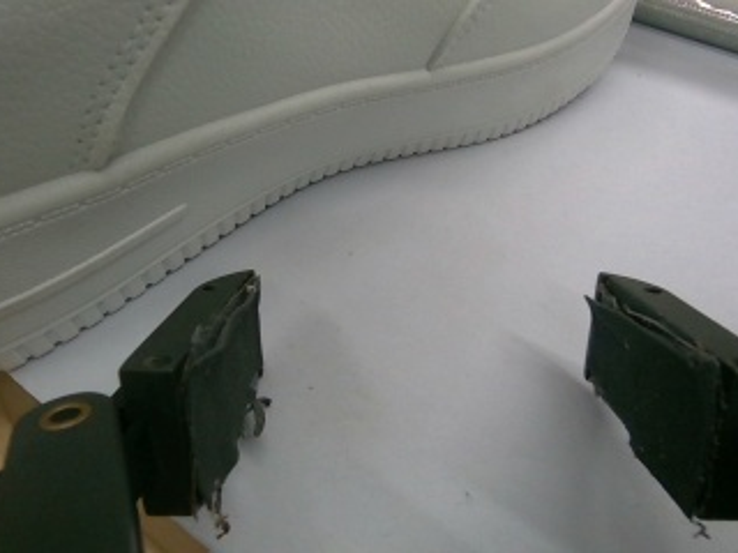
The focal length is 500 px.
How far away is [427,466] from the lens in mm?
97

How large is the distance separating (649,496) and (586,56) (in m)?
0.14

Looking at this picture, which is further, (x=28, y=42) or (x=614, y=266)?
(x=614, y=266)

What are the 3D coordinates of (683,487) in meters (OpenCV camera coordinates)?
(0.044, 0.029, 0.068)

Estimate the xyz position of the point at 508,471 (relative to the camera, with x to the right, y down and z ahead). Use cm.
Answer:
(2.7, 3.8, 9.7)

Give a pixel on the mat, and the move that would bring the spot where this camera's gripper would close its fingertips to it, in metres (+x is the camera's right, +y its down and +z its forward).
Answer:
[471, 231], offset (0.016, -0.021, 0.024)

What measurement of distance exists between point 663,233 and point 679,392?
0.09m

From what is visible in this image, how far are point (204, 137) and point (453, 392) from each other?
0.244 ft

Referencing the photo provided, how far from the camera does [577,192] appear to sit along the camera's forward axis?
14.9cm

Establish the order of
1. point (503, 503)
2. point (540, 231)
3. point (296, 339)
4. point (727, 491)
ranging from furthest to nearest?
point (540, 231)
point (296, 339)
point (503, 503)
point (727, 491)

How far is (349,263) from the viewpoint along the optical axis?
0.13 m

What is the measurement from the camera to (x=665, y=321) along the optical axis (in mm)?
74

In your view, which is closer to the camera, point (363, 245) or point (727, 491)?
point (727, 491)

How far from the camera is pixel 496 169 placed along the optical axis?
154 mm

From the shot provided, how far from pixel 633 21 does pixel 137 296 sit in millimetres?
238

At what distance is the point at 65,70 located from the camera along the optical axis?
0.08m

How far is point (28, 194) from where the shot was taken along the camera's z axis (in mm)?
86

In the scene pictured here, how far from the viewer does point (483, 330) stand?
0.382ft
